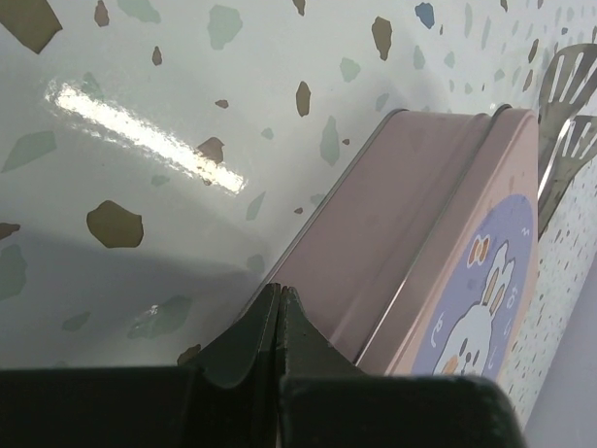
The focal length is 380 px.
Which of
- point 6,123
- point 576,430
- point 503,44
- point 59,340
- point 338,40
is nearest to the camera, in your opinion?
point 6,123

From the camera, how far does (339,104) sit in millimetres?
174

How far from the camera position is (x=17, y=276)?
10.7cm

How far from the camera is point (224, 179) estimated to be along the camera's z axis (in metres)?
0.144

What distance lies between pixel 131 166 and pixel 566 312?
0.908 metres

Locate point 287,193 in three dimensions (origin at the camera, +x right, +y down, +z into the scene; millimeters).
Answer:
(-5, -13, 167)

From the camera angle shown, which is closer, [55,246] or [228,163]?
[55,246]

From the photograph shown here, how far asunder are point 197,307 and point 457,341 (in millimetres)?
115

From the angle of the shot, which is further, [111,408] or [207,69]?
[207,69]

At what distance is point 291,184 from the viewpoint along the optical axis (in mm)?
167

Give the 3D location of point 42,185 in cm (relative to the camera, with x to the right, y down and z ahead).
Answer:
(-7.1, -1.1, 10.5)

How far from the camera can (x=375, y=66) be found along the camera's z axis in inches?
7.26

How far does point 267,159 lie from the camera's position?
15.5cm

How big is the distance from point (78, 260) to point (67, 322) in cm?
2.0

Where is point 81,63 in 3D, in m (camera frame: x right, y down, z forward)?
(-0.060, -0.044, 0.104)

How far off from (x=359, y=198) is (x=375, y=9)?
0.288ft

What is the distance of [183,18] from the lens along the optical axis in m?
0.119

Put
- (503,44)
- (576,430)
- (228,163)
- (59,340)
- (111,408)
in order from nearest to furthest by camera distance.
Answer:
(111,408) → (59,340) → (228,163) → (503,44) → (576,430)

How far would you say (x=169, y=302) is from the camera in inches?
5.56

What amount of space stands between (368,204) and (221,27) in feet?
0.300

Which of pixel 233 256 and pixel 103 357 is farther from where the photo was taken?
pixel 233 256

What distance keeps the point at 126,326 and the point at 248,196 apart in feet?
0.213

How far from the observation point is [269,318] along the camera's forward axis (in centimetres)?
10.5
